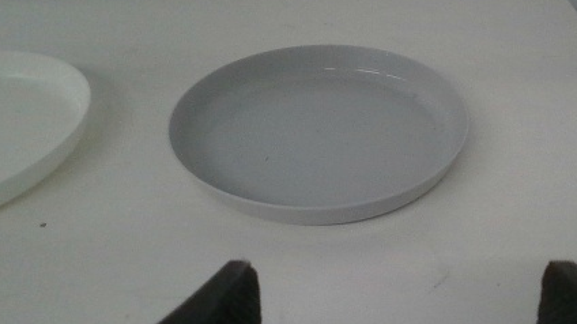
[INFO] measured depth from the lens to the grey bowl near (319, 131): 16.1 in.
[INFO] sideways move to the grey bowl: 1.7 in to the left.
